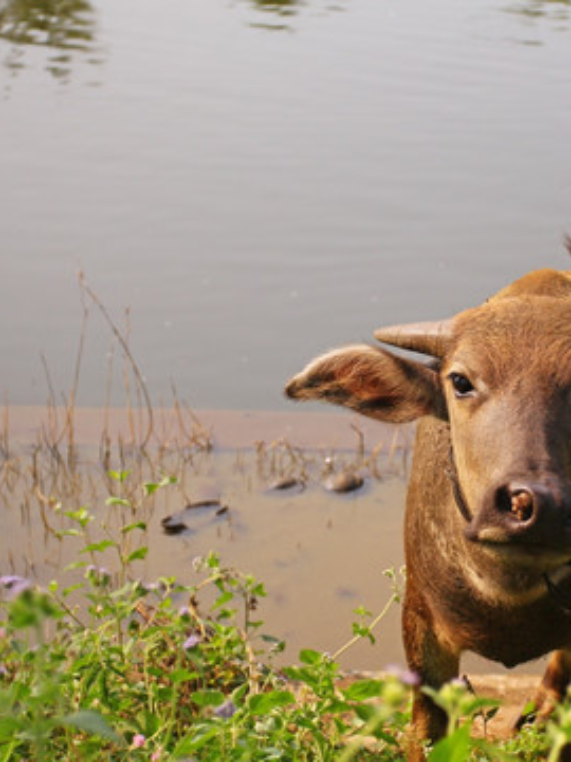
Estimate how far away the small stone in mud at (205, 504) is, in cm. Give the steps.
Opposite edges: (184, 506), (222, 504)
True size ≈ 19.7 cm
Apparent size = √((222 − 184)² + (506 − 504)²) = 38 px
Focal length ≈ 1280 px
Depth = focal length × true size / apparent size = 1280 × 19.7 / 38 = 663.6 cm
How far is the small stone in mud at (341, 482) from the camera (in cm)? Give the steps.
Opposite edges: (323, 487), (364, 479)
True size ≈ 23.1 cm
Apparent size = √((364 − 323)² + (487 − 479)²) = 42 px
Depth = focal length × true size / apparent size = 1280 × 23.1 / 42 = 704.0 cm
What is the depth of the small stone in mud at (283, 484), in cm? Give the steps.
Opposite edges: (268, 486), (302, 481)
True size ≈ 18.6 cm
Apparent size = √((302 − 268)² + (486 − 481)²) = 34 px
Depth = focal length × true size / apparent size = 1280 × 18.6 / 34 = 700.2 cm
